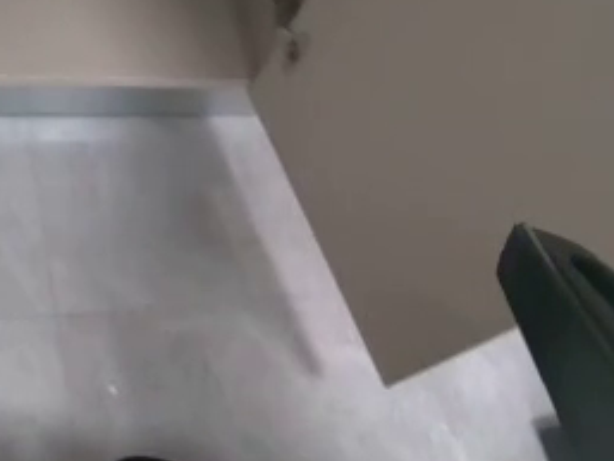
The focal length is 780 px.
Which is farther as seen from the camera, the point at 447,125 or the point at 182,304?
the point at 182,304

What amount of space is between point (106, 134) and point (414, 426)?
53.4 cm

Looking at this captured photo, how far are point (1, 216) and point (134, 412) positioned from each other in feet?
0.908

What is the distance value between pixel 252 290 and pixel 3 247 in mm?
310

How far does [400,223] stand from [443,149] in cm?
9.3

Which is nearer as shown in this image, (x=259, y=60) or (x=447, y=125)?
(x=447, y=125)

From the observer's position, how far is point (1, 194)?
0.877 m

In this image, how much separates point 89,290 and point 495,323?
1.469ft

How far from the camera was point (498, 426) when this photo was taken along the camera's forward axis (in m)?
1.060

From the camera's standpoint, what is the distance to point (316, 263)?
3.420ft

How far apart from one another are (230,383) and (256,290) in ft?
0.429

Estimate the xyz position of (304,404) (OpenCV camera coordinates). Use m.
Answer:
(-0.005, 0.211, 0.941)

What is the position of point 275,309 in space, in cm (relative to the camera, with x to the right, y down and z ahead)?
(-4.2, 10.0, 98.3)

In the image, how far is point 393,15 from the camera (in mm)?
731

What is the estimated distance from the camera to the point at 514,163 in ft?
2.175

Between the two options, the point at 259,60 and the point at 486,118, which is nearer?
the point at 486,118

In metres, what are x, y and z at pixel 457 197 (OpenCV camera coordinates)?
(0.126, -0.027, 0.716)

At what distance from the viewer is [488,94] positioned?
26.27 inches

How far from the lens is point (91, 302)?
875 millimetres

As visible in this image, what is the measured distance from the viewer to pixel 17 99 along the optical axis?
88.5 cm

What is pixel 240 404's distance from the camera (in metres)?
0.902
